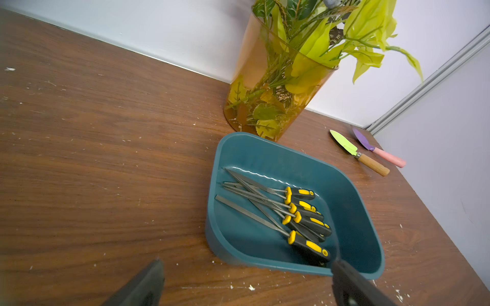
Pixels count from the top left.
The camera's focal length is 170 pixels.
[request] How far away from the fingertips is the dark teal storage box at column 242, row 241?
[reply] 13.9 centimeters.
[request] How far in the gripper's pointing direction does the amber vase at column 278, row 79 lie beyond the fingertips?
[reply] 24.5 centimeters.
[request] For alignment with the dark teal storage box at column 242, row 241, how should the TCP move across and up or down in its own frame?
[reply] Left: 0.4 centimeters, down: 9.8 centimeters.
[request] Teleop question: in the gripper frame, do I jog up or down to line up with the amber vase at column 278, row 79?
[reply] Up.
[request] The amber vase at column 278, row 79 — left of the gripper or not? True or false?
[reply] False.
